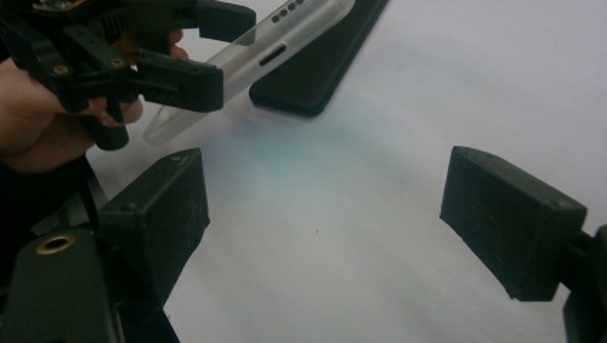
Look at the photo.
Q1. depth check: point column 360, row 105 beyond point column 597, row 126?
A: Yes
B: No
A1. A

Q2. Which is farther out, point column 89, row 92 or point column 571, row 206?
A: point column 571, row 206
B: point column 89, row 92
A2. B

Q3. How far is point column 89, row 92 away from point column 208, row 242?
A: 37 millimetres
B: 84 millimetres
C: 56 millimetres
D: 126 millimetres
A3. D

Q4. If you stretched a string from point column 179, row 236 straight to point column 571, row 206, how long would it be?
A: 90 millimetres
B: 161 millimetres
A4. A

Q5. How far from the camera would you say point column 208, row 242 is?
A: 163 millimetres
B: 229 millimetres
C: 116 millimetres
D: 83 millimetres
A5. B

Q6. what's the real distance point column 360, row 105 to point column 541, row 200
A: 98 millimetres
B: 181 millimetres
C: 336 millimetres
A6. B

Q7. Estimate how far from the lens point column 179, row 236 is.
A: 83 millimetres
B: 169 millimetres
A7. A

